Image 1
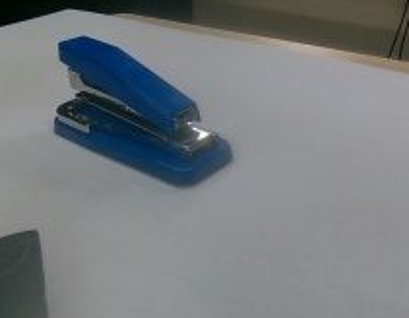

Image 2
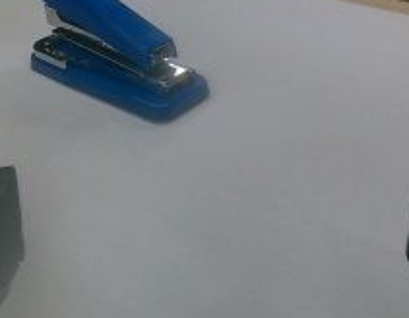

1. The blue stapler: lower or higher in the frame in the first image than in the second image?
Lower.
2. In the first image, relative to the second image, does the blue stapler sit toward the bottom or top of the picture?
Bottom.
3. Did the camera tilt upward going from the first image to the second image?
No.
